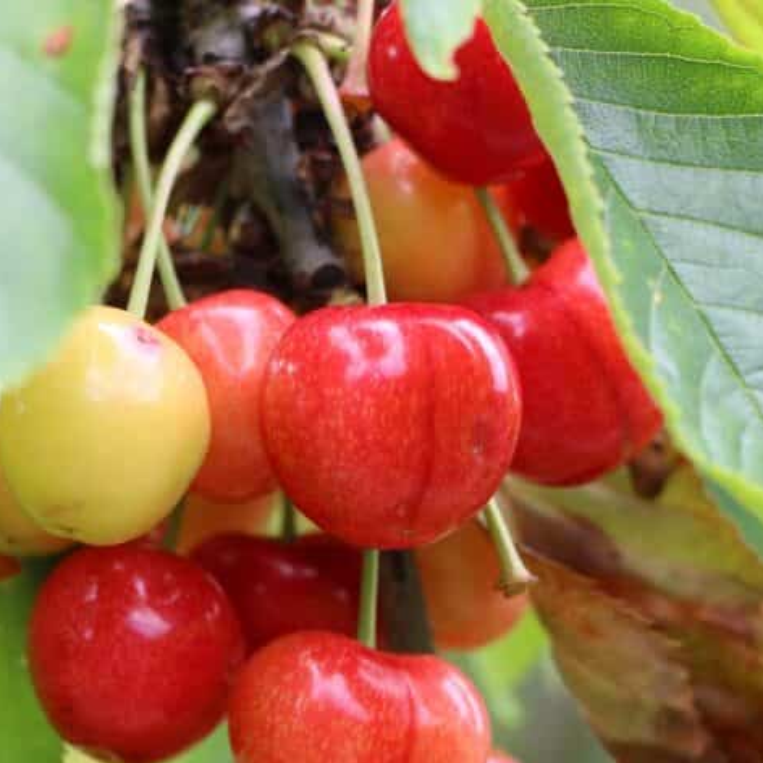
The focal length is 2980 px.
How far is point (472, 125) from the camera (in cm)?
25.6
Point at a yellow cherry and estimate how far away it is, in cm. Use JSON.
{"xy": [104, 430], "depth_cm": 23.9}
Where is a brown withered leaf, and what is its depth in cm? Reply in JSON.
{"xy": [674, 657], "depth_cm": 28.4}
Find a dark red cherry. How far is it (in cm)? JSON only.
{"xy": [390, 421], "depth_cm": 24.3}
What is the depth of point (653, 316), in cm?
23.8
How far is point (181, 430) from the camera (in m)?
0.245
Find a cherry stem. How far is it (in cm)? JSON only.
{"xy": [348, 167], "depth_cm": 26.2}
